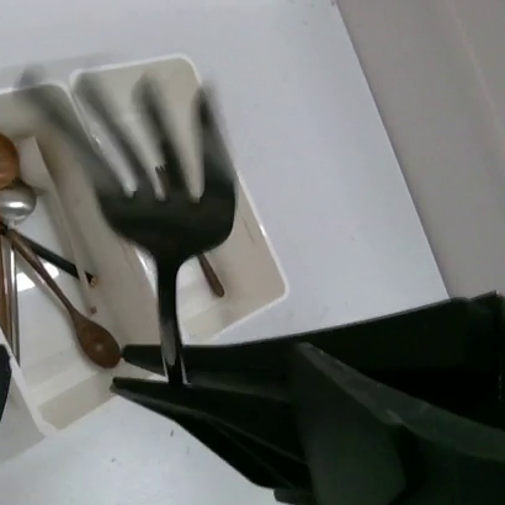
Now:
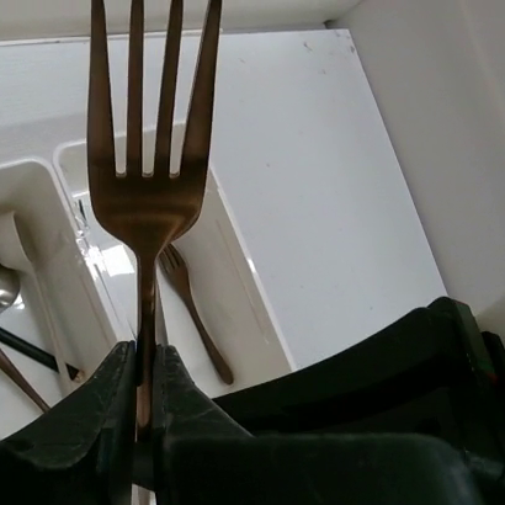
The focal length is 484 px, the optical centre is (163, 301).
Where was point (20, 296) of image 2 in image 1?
[36, 209]
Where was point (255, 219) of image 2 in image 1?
[245, 154]
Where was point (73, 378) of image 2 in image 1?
[89, 283]
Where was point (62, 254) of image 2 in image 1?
[77, 175]
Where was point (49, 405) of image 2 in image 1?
[69, 305]
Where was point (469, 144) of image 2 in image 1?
[440, 86]
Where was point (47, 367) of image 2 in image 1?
[69, 273]
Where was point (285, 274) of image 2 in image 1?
[273, 203]
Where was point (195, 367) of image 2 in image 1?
[194, 280]
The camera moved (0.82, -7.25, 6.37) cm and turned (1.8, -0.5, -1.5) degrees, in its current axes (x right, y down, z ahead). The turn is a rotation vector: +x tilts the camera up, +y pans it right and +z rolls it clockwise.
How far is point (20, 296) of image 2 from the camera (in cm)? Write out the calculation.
In image 1: (36, 209)
Lens distortion: small
With the camera's turn undone = (36, 209) rotated by (-1.8, 0.5, 1.5) degrees = (43, 222)
Shift in y = 222 - 296 = -74 px
Pixels from centre = 222 - 301 = -79 px
Depth = (focal length * move down - pixels from centre * move ahead) / shift = (484 * (-7.25) - (-79) * 6.37) / (-74) = (-3509 - (-503.23)) / (-74) = -3005.77 / (-74) = 40.6 cm
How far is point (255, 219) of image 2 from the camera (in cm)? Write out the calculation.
In image 1: (245, 154)
Lens distortion: small
With the camera's turn undone = (245, 154) rotated by (-1.8, 0.5, 1.5) degrees = (252, 172)
Shift in y = 172 - 219 = -47 px
Pixels from centre = 172 - 301 = -129 px
Depth = (focal length * move down - pixels from centre * move ahead) / shift = (484 * (-7.25) - (-129) * 6.37) / (-47) = (-3509 - (-821.73)) / (-47) = -2687.27 / (-47) = 57.2 cm
